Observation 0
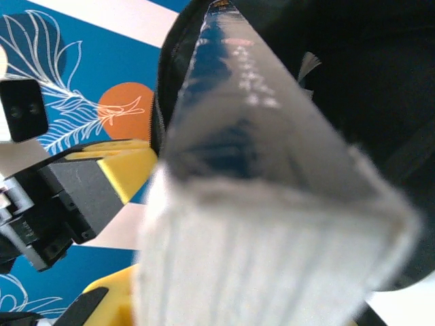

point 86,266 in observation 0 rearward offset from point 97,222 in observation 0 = 0.472m
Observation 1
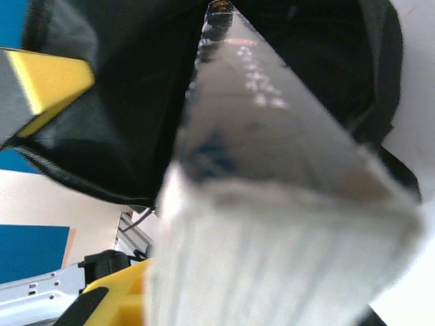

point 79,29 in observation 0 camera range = 0.626m
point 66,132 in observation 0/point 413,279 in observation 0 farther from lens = point 66,132 in observation 0
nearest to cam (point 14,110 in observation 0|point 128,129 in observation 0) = point 14,110 in observation 0
